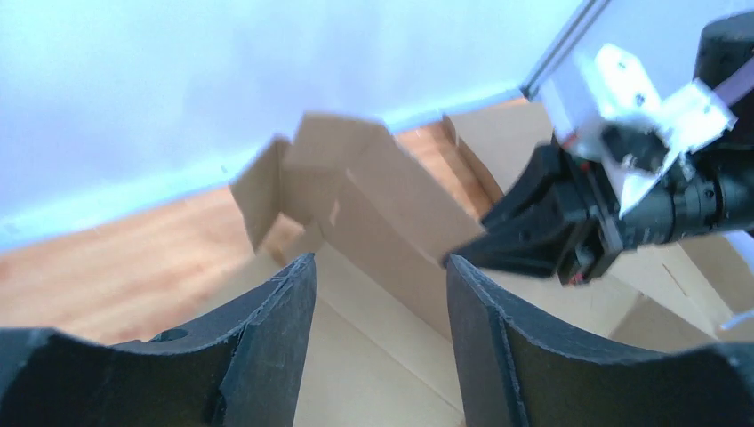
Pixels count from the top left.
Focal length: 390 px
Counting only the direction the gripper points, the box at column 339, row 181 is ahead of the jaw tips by 0.15 m.
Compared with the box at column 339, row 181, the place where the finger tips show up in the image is lower.
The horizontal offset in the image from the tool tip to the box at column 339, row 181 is 0.04 m left.
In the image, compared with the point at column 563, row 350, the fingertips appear higher.
